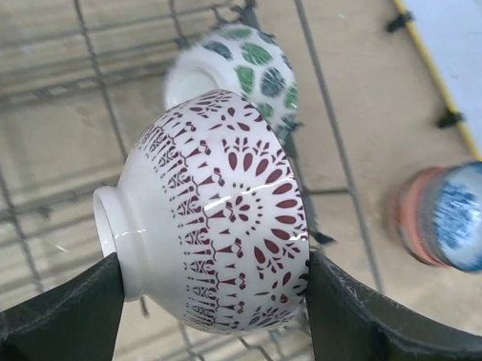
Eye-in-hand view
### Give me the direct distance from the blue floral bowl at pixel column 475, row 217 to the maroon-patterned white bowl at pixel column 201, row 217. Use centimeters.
The distance is about 42.8 centimeters.

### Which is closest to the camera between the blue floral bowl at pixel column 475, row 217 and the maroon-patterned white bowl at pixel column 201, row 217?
That would be the maroon-patterned white bowl.

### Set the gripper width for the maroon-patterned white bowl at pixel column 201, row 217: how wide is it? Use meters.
roughly 0.068 meters

